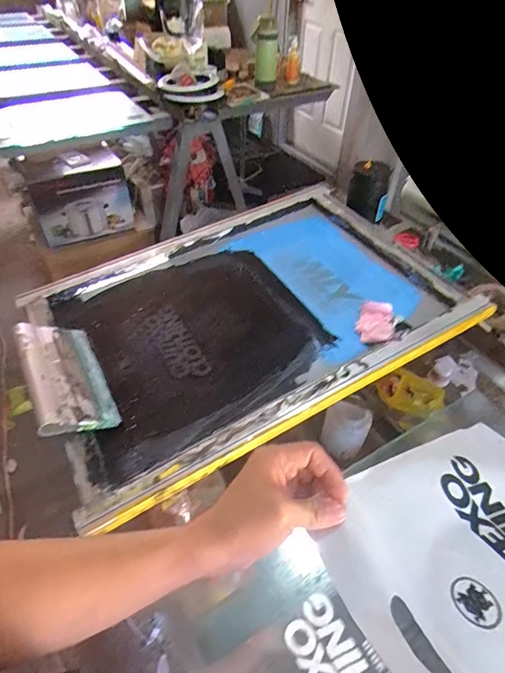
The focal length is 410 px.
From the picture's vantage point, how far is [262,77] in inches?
65.09

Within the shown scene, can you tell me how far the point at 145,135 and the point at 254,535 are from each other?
6.521 ft

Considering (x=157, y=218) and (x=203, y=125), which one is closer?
(x=203, y=125)

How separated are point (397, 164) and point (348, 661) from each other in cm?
253.3

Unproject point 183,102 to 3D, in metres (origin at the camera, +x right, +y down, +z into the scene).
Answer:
(-0.252, -0.850, 1.488)

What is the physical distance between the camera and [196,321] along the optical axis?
806 mm

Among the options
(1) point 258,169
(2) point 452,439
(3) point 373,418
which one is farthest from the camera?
(1) point 258,169

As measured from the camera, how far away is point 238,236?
95.4 cm

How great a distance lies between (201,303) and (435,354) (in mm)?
1351

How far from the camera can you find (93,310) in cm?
83.4

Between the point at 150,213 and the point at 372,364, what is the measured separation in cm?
172.3

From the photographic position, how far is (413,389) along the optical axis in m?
1.441

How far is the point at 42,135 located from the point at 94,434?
177.4cm

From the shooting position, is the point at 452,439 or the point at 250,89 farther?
the point at 250,89

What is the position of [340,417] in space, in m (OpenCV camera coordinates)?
(0.307, 0.284, 1.436)

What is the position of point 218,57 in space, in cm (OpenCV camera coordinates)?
(-14.7, -119.9, 176.6)

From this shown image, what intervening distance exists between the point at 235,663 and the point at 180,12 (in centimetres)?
225.7

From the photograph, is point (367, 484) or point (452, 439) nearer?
point (367, 484)

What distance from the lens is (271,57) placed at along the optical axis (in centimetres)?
162.7

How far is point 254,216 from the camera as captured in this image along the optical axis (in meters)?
0.973

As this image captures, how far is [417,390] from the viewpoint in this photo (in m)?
1.430

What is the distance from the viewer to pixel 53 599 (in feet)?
0.993

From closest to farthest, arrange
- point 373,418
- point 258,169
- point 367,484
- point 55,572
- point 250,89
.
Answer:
point 55,572 < point 367,484 < point 373,418 < point 250,89 < point 258,169
